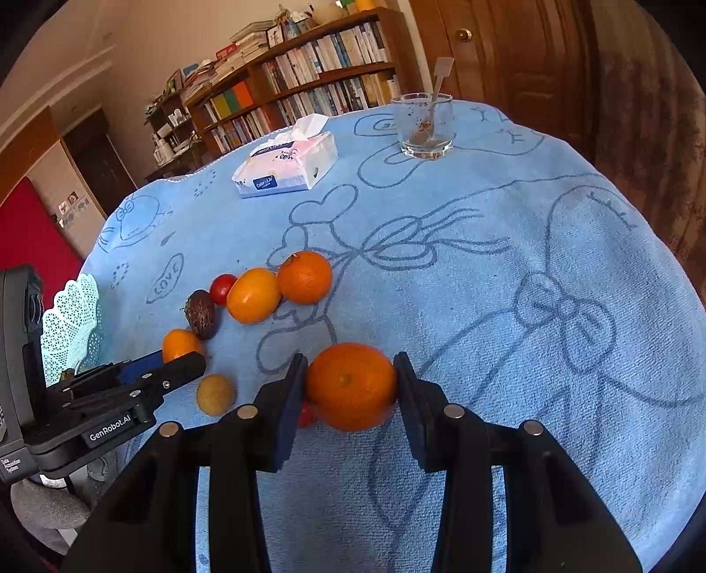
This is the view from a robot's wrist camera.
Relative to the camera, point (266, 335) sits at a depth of 186 mm.
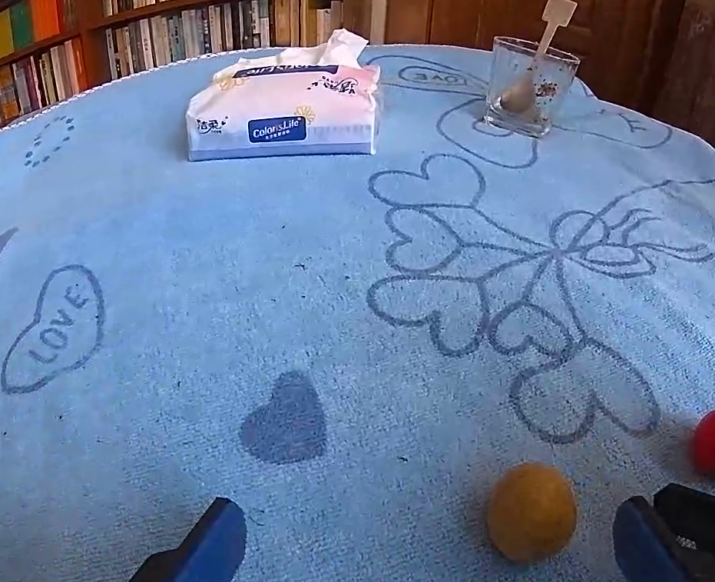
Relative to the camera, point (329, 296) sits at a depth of 202 mm.
